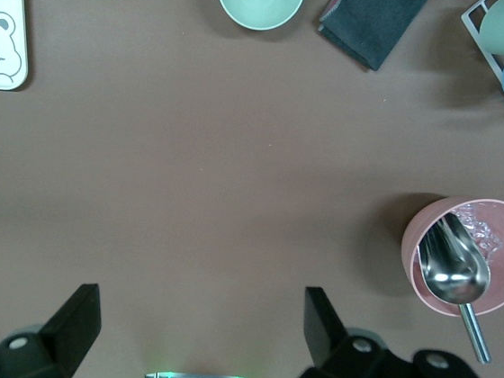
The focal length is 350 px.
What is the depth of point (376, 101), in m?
0.552
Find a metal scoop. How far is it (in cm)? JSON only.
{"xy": [454, 267], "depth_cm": 53.8}
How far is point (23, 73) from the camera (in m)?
0.523
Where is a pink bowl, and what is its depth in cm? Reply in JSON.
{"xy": [494, 211], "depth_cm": 54.4}
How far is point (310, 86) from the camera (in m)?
0.545
